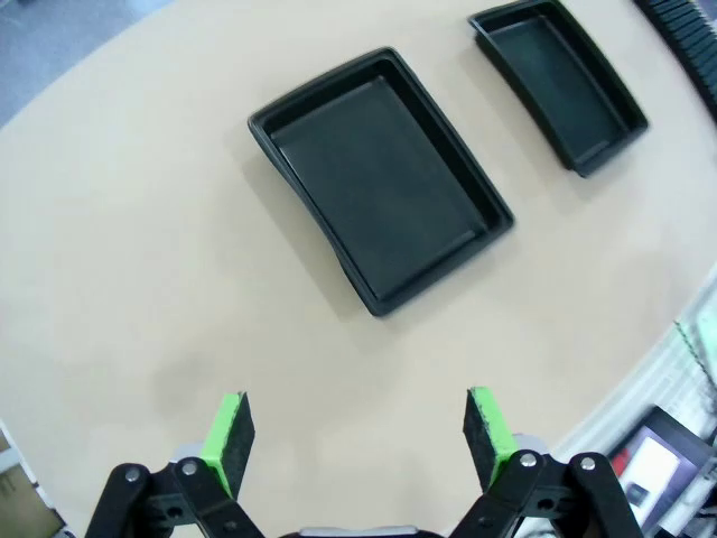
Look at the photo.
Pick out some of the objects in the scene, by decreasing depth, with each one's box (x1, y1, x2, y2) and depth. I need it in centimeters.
black plastic tray: [469, 0, 648, 177]; 35.8 cm
black plastic tray: [249, 48, 513, 316]; 33.0 cm

